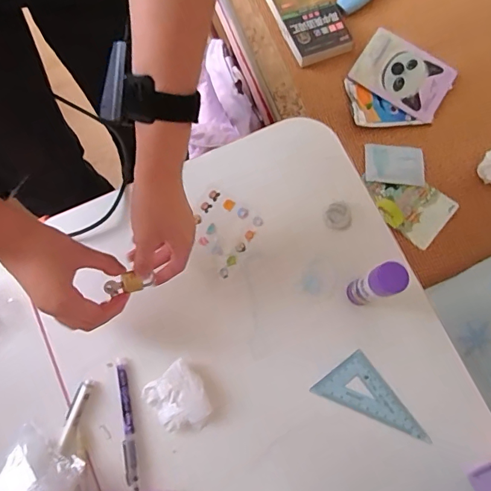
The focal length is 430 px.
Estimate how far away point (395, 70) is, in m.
0.732
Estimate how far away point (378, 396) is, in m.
0.462
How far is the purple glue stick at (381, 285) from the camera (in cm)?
43.0
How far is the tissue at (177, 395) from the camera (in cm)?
44.7
